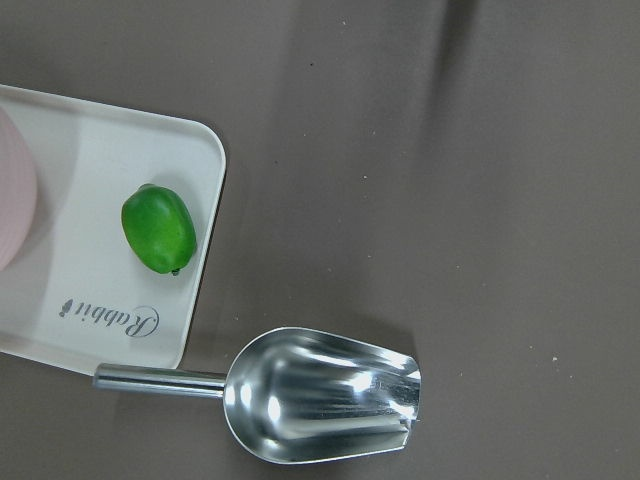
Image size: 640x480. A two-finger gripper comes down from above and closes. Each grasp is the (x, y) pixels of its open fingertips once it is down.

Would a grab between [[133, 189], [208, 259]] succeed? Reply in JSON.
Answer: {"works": true}

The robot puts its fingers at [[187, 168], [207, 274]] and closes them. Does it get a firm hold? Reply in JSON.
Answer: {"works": false, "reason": "slips"}

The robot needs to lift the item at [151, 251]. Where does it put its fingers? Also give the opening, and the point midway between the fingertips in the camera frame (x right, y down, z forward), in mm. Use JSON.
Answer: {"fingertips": [[155, 176], [181, 285]], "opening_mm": 90, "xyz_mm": [-122, -6, 368]}

